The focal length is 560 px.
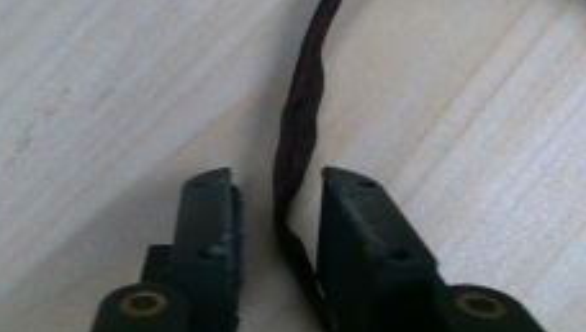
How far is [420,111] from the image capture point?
119 millimetres

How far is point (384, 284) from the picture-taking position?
0.073 m

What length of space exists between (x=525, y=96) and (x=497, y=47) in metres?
0.012

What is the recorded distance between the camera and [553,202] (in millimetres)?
121

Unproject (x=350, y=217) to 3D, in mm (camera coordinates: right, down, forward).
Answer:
(8, 7, 81)

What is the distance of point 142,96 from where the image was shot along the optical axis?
0.114m

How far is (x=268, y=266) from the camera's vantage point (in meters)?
0.114

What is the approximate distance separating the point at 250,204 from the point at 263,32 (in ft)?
0.118

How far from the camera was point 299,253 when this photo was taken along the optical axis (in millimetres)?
114

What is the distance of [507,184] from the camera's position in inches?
4.73

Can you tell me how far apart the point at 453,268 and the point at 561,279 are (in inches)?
0.88

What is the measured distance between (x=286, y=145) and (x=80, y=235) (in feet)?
0.151

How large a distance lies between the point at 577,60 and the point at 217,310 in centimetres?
9.4

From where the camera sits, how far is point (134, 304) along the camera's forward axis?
2.74 inches

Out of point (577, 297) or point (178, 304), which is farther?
point (577, 297)

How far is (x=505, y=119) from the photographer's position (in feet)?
0.396

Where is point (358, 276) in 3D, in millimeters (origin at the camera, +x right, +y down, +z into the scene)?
(9, 15, 77)

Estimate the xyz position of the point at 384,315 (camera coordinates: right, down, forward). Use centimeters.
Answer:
(1.2, 1.9, 7.4)
